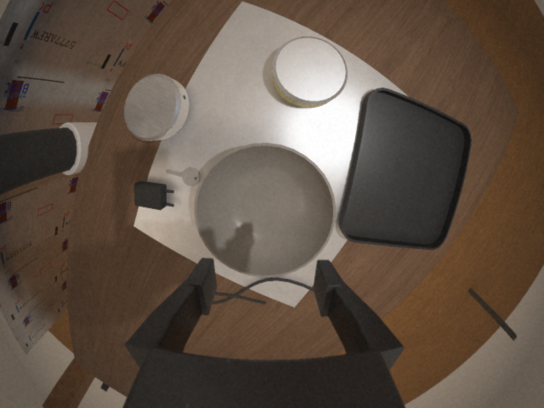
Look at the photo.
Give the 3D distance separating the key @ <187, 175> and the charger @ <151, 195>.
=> 5.6 centimeters
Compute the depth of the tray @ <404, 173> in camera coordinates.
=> 26.4 centimeters
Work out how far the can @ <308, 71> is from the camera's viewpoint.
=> 20.2 centimeters
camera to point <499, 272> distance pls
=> 136.0 centimeters
